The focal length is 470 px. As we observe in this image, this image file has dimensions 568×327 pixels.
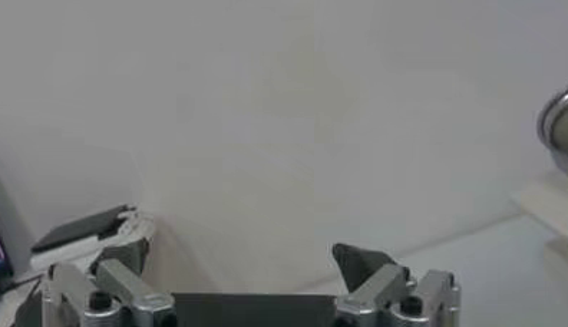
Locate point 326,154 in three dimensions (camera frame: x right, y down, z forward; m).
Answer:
(0.058, -0.014, 0.693)

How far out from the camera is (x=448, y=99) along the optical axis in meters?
0.667

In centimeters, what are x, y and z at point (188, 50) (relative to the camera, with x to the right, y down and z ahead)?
(-13.7, -16.1, 65.5)

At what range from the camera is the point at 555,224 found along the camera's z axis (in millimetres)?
344

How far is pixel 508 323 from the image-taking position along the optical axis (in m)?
0.550

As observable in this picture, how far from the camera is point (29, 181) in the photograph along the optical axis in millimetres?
722

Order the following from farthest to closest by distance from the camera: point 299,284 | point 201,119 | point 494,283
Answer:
point 299,284
point 201,119
point 494,283

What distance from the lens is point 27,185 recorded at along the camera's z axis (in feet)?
2.377

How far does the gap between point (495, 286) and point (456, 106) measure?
0.232 metres

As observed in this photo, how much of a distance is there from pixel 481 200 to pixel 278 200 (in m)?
0.285

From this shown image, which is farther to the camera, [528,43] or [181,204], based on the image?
[181,204]

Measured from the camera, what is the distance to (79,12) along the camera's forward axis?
0.642 meters

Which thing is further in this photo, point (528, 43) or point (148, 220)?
point (148, 220)

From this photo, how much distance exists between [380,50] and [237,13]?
7.93 inches

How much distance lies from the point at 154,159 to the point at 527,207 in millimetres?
501

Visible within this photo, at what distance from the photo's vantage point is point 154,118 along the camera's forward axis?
0.684m

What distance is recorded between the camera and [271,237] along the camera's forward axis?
73.4 centimetres

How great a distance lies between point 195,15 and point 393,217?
407 mm

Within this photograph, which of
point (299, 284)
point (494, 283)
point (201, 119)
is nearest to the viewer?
point (494, 283)

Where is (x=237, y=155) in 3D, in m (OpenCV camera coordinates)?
(-0.071, -0.012, 0.697)

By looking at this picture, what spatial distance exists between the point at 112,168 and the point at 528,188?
55.5cm

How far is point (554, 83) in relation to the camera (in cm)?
65.9

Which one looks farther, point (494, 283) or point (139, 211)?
point (139, 211)
